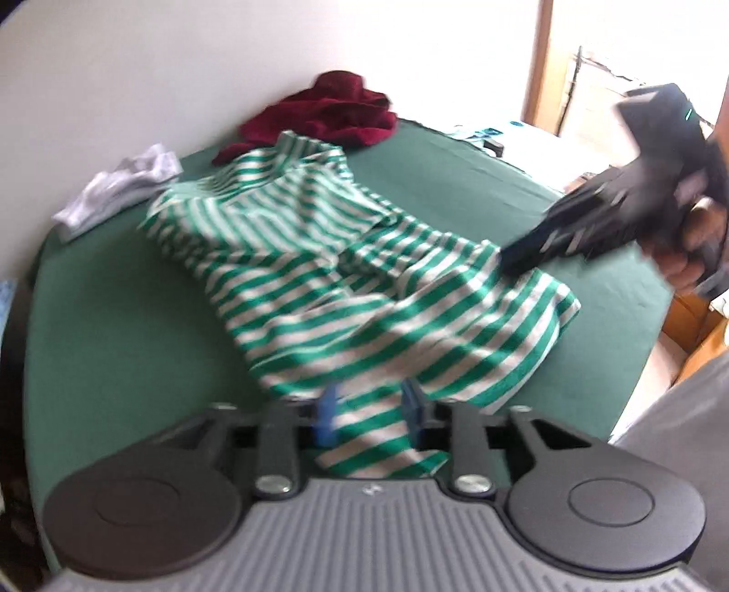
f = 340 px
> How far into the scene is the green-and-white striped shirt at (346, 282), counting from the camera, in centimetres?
Close to 32.1 cm.
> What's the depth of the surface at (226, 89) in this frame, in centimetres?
The surface at (226, 89) sits about 56.0 cm away.
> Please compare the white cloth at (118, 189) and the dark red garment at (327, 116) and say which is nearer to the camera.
The white cloth, I think.
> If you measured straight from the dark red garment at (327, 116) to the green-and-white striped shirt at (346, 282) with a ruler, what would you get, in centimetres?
approx 42.2 cm
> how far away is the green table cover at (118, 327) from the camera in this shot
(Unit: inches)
It's roughly 11.1 in from the lens.
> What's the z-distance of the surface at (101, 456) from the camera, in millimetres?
The camera is 190 mm from the surface at (101, 456).
